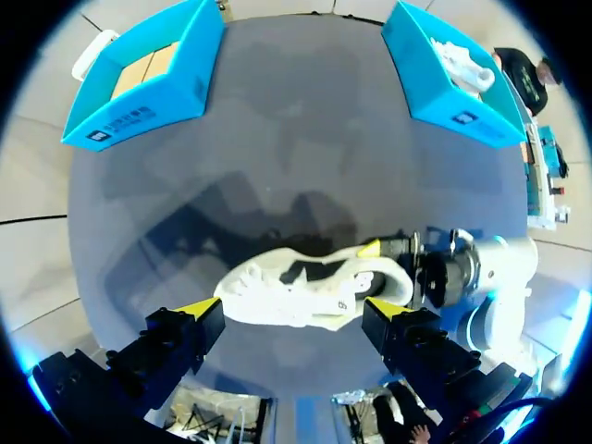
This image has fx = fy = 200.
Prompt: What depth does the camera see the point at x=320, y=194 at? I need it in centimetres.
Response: I'd say 31.2 cm.

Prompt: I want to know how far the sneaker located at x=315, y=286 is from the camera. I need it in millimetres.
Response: Depth: 236 mm.

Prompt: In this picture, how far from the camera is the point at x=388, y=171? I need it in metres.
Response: I'd say 0.311 m.

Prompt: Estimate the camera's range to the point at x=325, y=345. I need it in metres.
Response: Its depth is about 0.334 m.

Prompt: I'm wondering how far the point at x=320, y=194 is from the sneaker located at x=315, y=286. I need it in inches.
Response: I'd say 5.8 in.

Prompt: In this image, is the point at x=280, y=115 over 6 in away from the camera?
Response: Yep.

